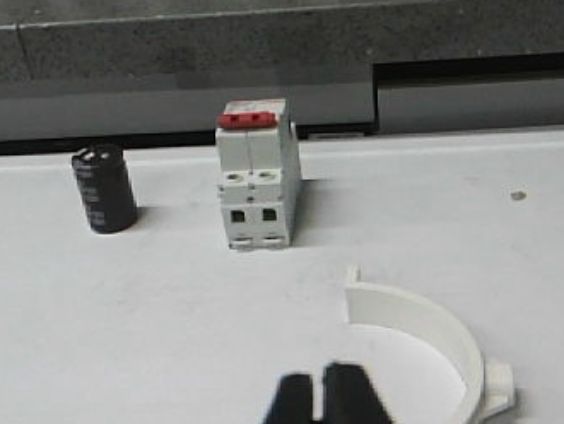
The spot at <35, 110> lies at roughly 0.607 m from the camera.
The actual distance between the spot at <489, 21> and the spot at <381, 94> is close to 0.091 m.
The distance between the lens and the spot at <356, 248> is 0.464 m.
From the spot at <35, 110> to the spot at <359, 123> it is 0.231 m.
The actual distance between the spot at <356, 248> and the spot at <352, 47> is close to 0.143 m.
